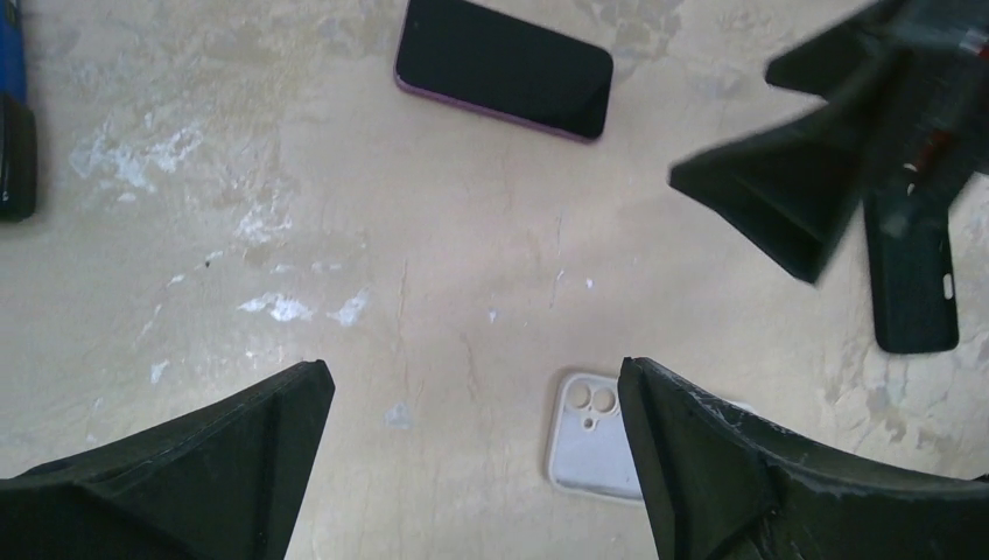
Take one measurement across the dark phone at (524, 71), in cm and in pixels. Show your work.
Real size: about 14.3 cm
Opposite edges: (402, 36), (607, 96)
Size in pixels = sqrt((607 - 402)^2 + (96 - 36)^2) = 214 px
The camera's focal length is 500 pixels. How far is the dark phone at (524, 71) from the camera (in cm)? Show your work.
Depth = focal length * real size / size in pixels = 500 * 14.3 / 214 = 33.4 cm
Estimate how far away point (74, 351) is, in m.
0.264
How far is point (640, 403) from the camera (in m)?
0.133
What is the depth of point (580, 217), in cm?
34.4
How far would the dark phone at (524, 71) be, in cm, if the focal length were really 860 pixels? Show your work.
Depth = focal length * real size / size in pixels = 860 * 14.3 / 214 = 57.5 cm
